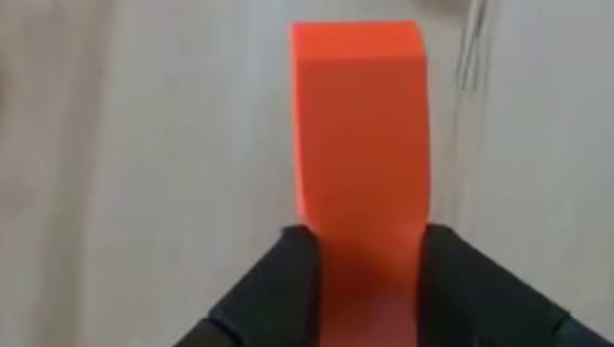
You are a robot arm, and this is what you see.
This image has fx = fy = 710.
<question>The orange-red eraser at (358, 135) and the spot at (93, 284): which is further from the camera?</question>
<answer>The spot at (93, 284).</answer>
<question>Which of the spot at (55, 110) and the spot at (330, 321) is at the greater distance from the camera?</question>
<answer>The spot at (55, 110).</answer>
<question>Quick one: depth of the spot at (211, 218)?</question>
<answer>About 161 mm.</answer>
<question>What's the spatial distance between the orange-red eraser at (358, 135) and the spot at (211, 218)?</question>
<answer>About 74 mm.</answer>
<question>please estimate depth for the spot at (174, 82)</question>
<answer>About 162 mm.</answer>
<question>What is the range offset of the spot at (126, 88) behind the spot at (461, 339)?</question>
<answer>About 76 mm.</answer>
